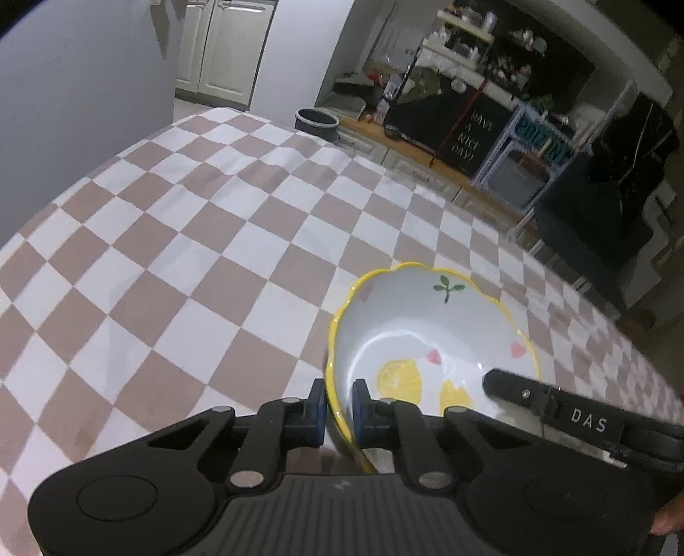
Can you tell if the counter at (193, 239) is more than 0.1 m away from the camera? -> Yes
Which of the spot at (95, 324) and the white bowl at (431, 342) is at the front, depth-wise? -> The spot at (95, 324)
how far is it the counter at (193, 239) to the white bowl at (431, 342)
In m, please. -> 0.179 m
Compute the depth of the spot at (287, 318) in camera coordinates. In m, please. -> 0.193 m
